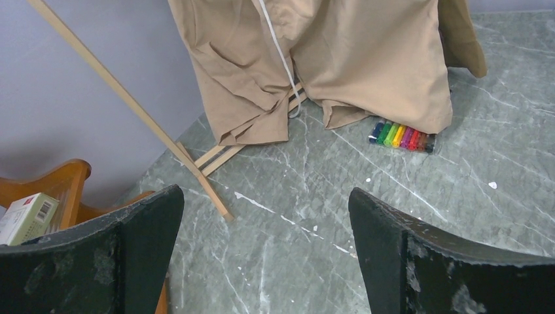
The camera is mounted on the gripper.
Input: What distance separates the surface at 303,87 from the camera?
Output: ~59.3 cm
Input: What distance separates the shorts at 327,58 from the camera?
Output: ~48.0 cm
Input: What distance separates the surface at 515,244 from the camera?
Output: ~32.0 cm
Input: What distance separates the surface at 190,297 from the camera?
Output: ~42.2 cm
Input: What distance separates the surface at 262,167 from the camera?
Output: ~54.1 cm
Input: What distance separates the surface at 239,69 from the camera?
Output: ~55.8 cm
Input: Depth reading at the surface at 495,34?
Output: ~54.2 cm
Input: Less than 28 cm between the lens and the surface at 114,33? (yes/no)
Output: no
